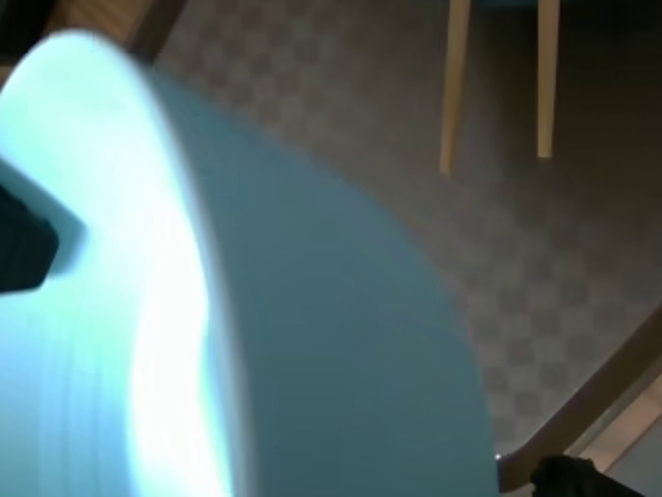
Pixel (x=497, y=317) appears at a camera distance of 31.6cm.
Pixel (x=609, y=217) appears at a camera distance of 30.1cm.
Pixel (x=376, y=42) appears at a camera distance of 32.0cm.
